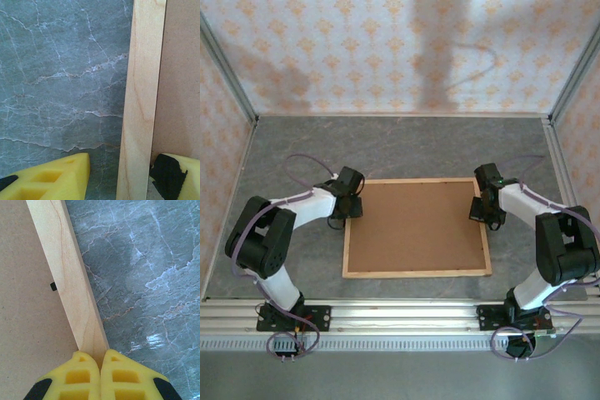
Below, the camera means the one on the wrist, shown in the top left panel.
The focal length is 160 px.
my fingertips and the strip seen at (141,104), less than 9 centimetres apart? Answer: Yes.
